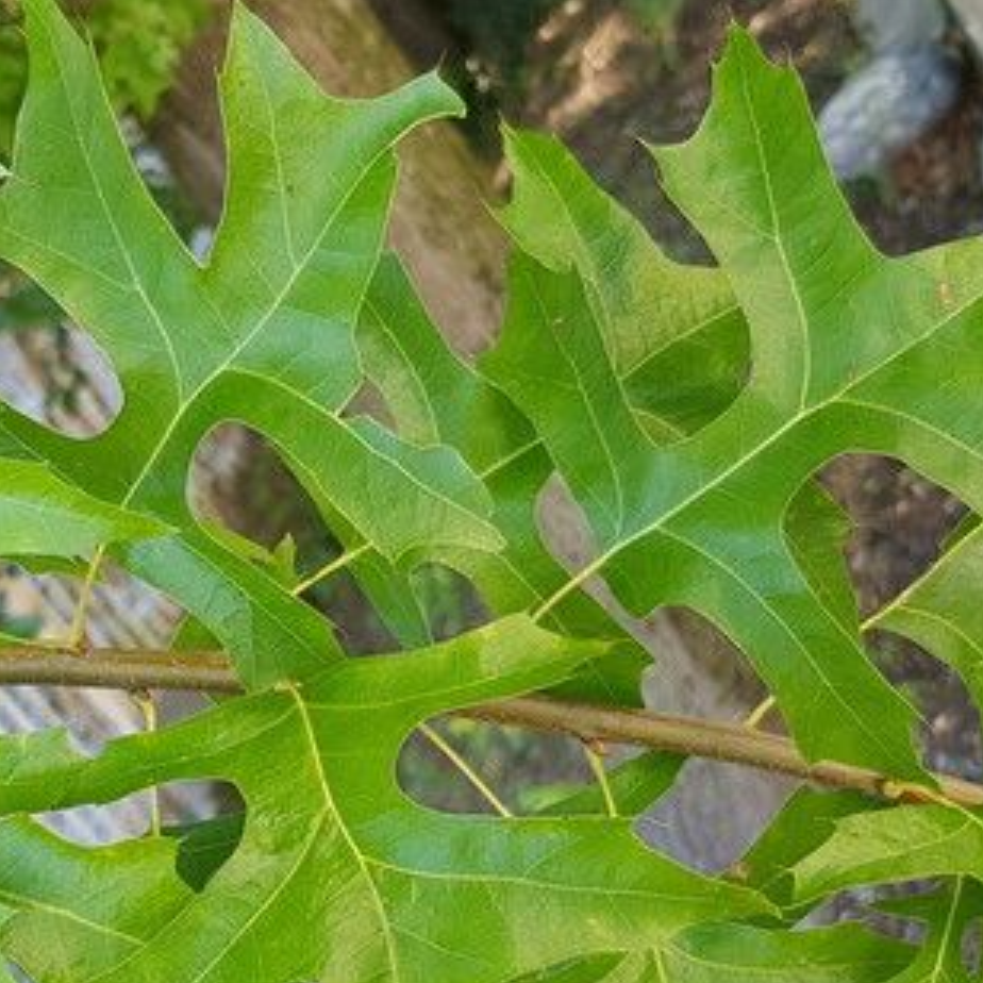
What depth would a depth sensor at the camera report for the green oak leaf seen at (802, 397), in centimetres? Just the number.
54.2
